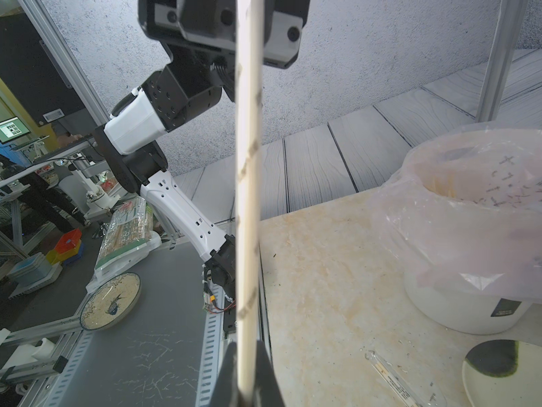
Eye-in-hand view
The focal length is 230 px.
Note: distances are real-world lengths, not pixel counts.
Question: Measure point (300,111) to point (77,121), straight line. Answer in a sentence.
Answer: I get 67 centimetres.

Question: How far away from the viewer does point (10,245) sit? Tell me briefly.
Answer: Somewhere near 199 centimetres.

Question: i need the depth for point (193,139)
Answer in a sentence.
Answer: Point (193,139) sits about 64 centimetres away.

Question: What's the as-the-crow-flies distance from point (422,201) to point (10,245)? Tell me briefly.
Answer: roughly 328 centimetres

Question: Quick one: depth of point (129,146)? Tell me briefly.
Answer: Roughly 37 centimetres from the viewpoint.

Question: What depth would a depth sensor at the camera report for point (422,201)? Answer in a sentence.
Answer: The camera is 30 centimetres from point (422,201).

Question: How far apart are point (129,146) and point (344,32) in real space, point to point? Tell me briefly.
Answer: About 53 centimetres apart.

